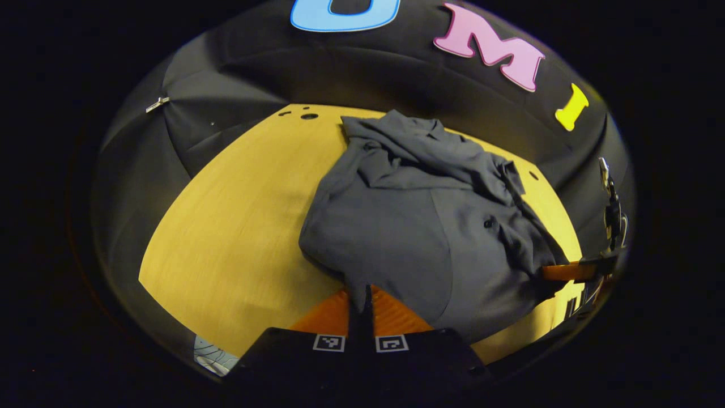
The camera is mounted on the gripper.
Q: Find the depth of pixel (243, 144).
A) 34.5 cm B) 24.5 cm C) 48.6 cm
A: A
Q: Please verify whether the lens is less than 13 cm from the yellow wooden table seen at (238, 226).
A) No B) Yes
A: A
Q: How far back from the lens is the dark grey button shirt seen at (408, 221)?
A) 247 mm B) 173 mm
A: A
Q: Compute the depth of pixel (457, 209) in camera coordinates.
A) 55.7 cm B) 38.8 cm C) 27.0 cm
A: C
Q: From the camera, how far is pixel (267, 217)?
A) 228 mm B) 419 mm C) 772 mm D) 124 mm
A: A
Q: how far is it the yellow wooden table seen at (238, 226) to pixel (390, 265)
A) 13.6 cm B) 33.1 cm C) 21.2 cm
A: C
